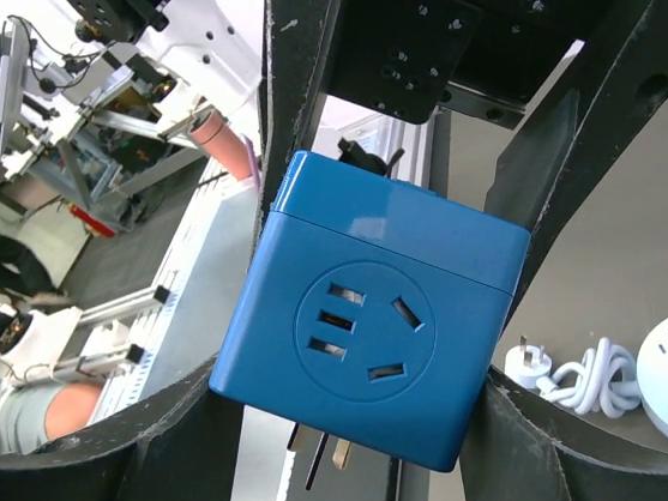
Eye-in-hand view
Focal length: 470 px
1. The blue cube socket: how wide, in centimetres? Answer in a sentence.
The width across the blue cube socket works out to 5.6 cm.
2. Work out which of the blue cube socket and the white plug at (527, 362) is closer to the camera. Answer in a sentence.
Comparing the blue cube socket with the white plug at (527, 362), the nearer to the camera is the blue cube socket.
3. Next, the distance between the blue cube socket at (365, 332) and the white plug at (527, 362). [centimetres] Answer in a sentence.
The distance separating the blue cube socket at (365, 332) and the white plug at (527, 362) is roughly 31.8 cm.
